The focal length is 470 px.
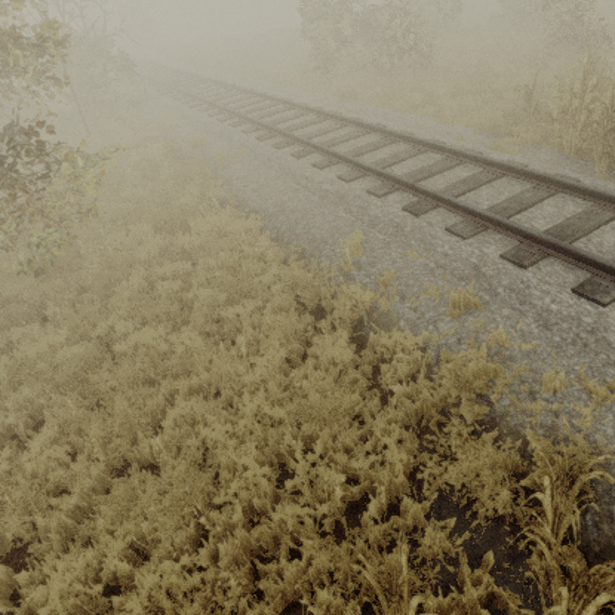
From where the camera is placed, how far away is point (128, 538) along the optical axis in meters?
4.49

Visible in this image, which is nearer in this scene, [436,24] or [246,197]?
[246,197]

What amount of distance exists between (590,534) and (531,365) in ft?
5.01

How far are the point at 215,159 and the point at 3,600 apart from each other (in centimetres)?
949

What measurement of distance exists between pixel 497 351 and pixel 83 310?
5.97 m

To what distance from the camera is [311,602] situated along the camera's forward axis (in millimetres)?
4102

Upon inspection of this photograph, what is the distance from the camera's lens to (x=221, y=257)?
8265 mm

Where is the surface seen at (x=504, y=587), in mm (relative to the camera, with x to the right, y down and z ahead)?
(1555, 2164, 3896)

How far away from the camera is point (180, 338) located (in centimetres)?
632

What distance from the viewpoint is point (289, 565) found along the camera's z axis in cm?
389

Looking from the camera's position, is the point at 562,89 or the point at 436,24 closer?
the point at 562,89

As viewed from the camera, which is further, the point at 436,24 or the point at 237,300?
the point at 436,24

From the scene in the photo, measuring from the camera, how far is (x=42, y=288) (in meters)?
8.00

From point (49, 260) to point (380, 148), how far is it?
6.71m

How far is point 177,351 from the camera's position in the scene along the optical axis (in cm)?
623

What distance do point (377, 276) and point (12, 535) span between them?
4.73 metres

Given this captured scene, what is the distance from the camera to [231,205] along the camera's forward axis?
33.0ft

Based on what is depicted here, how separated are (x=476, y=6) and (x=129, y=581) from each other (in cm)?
3273

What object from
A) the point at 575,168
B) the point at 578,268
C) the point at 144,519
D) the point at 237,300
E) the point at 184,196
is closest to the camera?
the point at 144,519

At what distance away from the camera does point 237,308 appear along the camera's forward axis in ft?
21.8

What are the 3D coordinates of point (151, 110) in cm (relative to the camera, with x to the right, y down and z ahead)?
(-610, -782, 1827)

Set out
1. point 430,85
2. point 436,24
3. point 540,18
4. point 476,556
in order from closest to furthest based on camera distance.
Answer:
point 476,556 → point 430,85 → point 540,18 → point 436,24

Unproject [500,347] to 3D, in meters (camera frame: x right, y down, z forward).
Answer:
(2.08, 0.41, 5.06)
